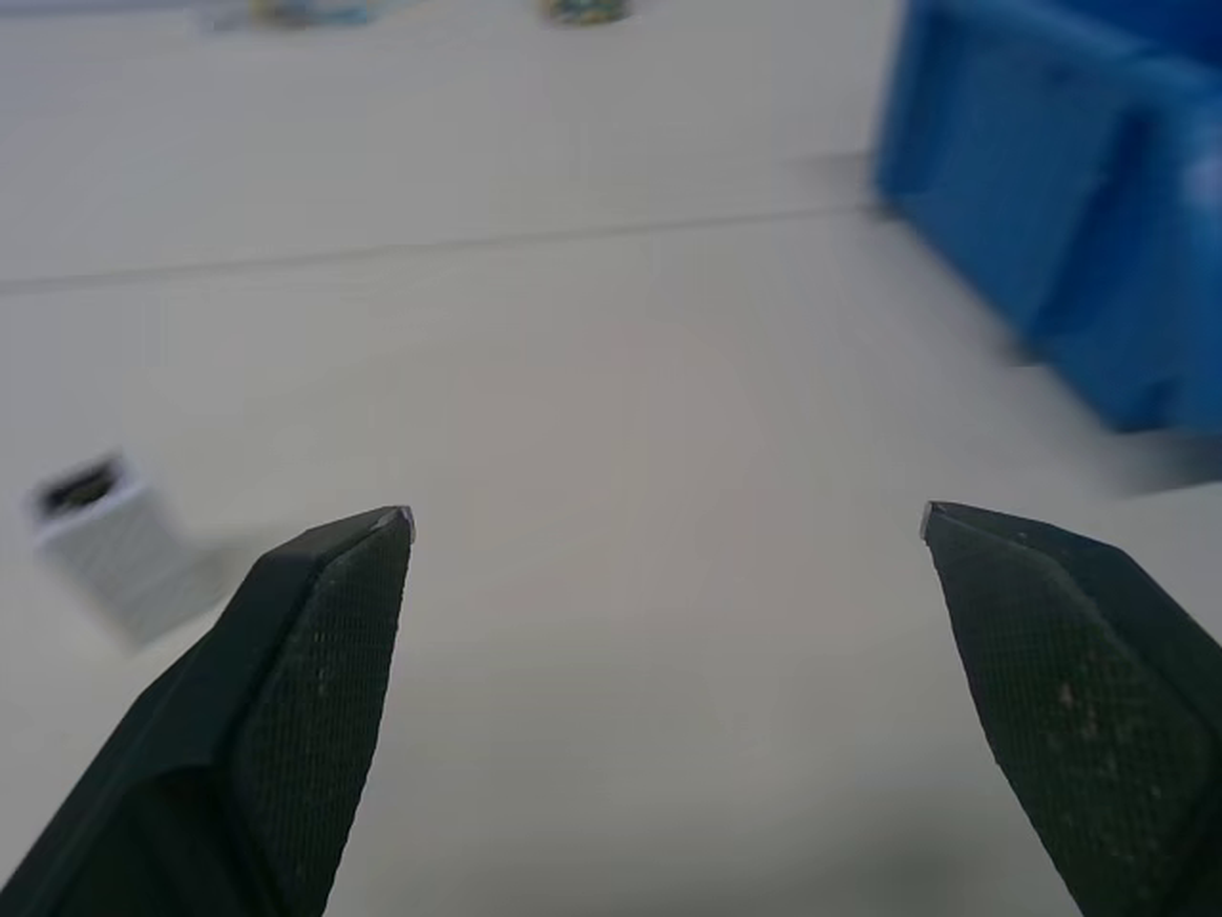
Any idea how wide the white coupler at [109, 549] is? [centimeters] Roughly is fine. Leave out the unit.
2

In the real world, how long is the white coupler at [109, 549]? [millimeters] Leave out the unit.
39

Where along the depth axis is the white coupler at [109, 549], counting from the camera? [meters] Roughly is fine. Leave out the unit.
0.14

